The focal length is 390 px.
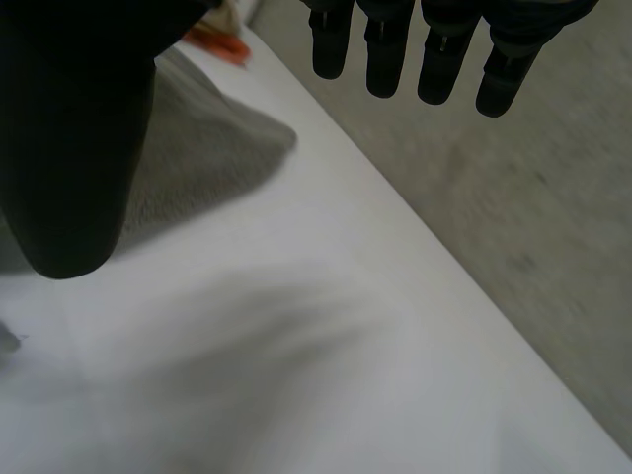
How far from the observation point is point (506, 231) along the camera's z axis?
56.7cm

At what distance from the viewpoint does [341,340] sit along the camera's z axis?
302 millimetres

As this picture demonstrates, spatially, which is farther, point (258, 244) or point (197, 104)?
point (197, 104)

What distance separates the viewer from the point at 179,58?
0.50m

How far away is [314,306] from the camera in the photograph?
1.021ft

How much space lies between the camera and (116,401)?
0.591 feet

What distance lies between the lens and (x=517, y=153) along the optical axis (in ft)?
1.82

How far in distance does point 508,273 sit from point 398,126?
0.979 feet

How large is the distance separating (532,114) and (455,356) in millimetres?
367

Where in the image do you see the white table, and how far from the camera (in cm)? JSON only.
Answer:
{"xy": [326, 386], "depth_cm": 26.1}

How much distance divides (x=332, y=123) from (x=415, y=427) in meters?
0.57

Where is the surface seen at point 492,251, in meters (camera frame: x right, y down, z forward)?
(0.268, 0.026, 0.580)

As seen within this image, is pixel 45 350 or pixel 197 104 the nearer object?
pixel 45 350

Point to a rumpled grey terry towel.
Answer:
[202,148]

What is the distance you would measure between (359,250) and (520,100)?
34.5cm

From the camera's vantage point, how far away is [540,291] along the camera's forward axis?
21.24 inches

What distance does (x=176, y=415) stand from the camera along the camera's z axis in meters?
0.19

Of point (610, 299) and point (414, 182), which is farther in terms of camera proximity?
point (414, 182)

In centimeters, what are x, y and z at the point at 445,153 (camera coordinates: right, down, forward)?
(21.3, -12.8, 62.2)
